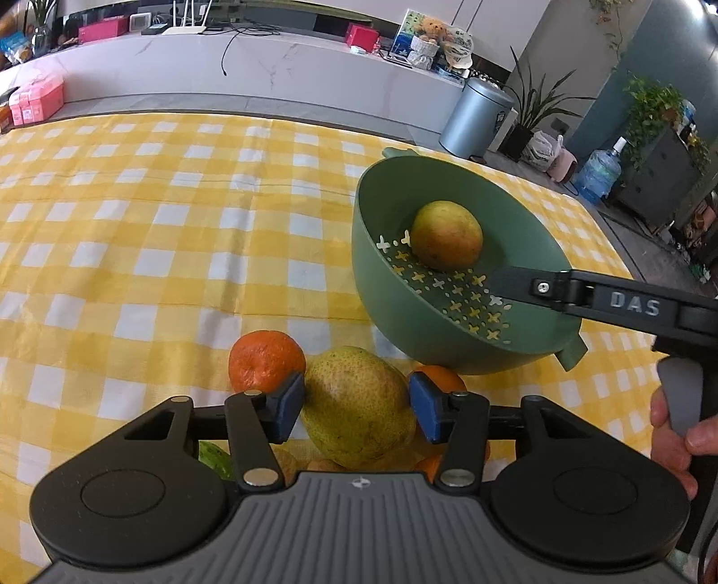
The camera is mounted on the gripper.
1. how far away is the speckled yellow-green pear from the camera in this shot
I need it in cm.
14.3 centimetres
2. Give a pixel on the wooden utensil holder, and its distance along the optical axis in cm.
Not in view
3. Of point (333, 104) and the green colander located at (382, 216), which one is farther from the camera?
Point (333, 104)
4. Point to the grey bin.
(476, 117)
